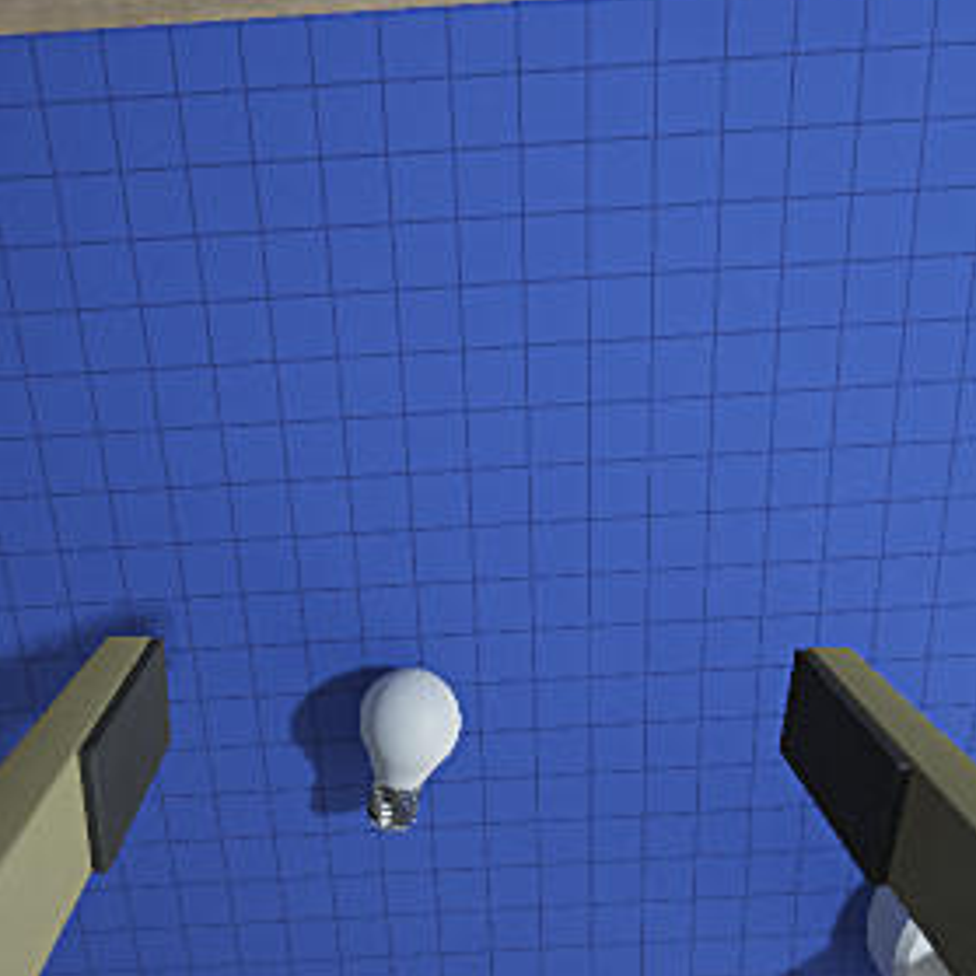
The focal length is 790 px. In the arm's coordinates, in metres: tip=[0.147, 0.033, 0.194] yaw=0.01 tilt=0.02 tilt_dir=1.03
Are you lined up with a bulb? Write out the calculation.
Bulb: pixel (404, 739)
Going straight down, the gripper lands at: (444, 464)
Error right in the image ≈ -0.012 m
Error up in the image ≈ -0.078 m
Image right, in the arm's axes = (cos(yaw), sin(yaw)) = (cos(0.01), sin(0.01)) = (1.000, 0.010)
Image up, in the arm's axes = (-sin(yaw), cos(yaw)) = (-0.010, 1.000)
Move = error right * image right + error up * image up = -0.012 * (1.000, 0.010) + (-0.078) * (-0.010, 1.000) = (-0.011, -0.078) m
Goal = tip + move = (0.147, 0.033) + (-0.011, -0.078) = (0.136, -0.045) m
Length of the move = sqrt((-0.011)^2 + (-0.078)^2) = 0.079 m
Lined up (within 0.02 m)? 0.079 >= 0.02, so no
